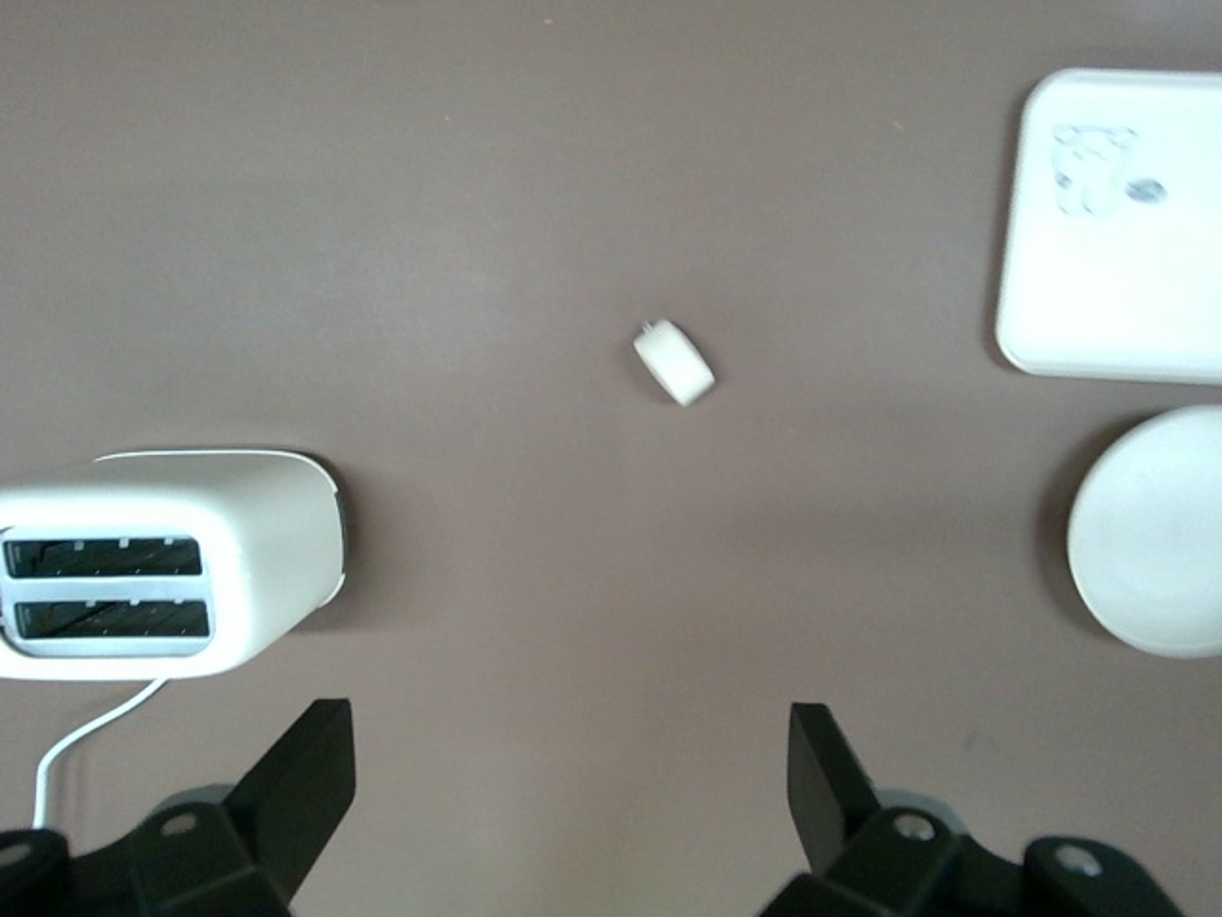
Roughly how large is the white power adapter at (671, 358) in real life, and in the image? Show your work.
Actual span ≈ 6.9 cm
Edges: (646, 324), (699, 395)
Span in the image = √((699 − 646)² + (395 − 324)²) = 89 px
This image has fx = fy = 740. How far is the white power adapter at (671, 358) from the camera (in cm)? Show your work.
Distance from the camera = focal length × actual span ÷ span in the image = 740 × 6.9 ÷ 89 = 57.4 cm
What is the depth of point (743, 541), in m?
0.616
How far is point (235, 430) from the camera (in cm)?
61.2
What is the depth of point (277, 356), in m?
0.601
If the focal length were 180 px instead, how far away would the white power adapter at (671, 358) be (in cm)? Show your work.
Distance from the camera = focal length × actual span ÷ span in the image = 180 × 6.9 ÷ 89 = 14.0 cm
